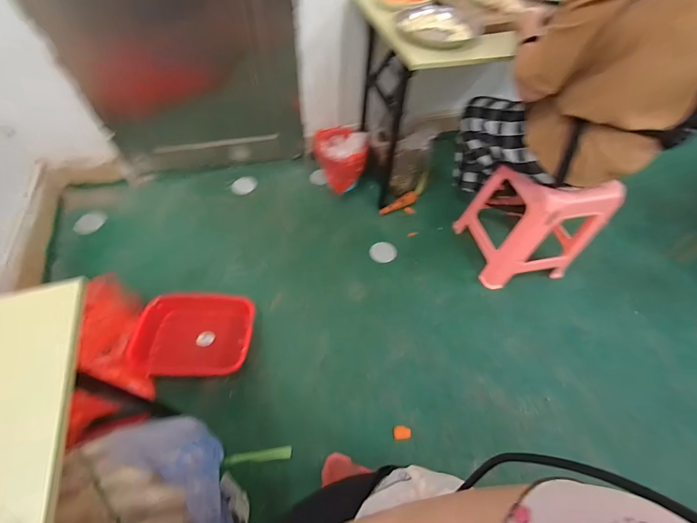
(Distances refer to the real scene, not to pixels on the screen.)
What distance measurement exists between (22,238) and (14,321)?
0.78 meters

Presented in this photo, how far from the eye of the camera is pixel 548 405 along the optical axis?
1.08 meters

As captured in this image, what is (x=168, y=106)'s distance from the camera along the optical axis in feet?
4.38

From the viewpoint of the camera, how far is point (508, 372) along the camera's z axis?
1.15m

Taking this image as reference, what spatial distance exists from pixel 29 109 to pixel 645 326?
2.60 m

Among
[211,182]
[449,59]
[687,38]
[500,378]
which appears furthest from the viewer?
[211,182]

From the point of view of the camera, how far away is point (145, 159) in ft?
4.67

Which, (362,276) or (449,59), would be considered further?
(362,276)

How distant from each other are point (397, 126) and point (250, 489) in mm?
1277

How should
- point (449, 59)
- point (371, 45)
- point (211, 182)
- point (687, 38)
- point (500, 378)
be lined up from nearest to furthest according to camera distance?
point (687, 38) < point (449, 59) < point (500, 378) < point (371, 45) < point (211, 182)

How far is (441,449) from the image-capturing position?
0.98 m

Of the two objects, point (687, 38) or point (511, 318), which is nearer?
point (687, 38)

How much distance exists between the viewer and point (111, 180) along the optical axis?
141.4cm

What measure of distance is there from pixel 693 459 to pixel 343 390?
116.2cm

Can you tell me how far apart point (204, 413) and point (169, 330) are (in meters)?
0.31

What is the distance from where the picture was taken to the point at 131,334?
39.82 inches

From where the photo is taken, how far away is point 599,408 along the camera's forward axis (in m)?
1.10

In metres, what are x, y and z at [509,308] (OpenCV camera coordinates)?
(0.667, 0.196, 1.287)

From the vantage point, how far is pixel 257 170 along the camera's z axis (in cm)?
157.9

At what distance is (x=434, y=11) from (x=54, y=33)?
48.44 inches

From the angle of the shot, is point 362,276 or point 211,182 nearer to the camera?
point 362,276

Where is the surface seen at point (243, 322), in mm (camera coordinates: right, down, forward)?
(-393, 228, 1163)

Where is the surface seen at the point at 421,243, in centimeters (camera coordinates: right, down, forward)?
(33.4, -8.3, 143.2)
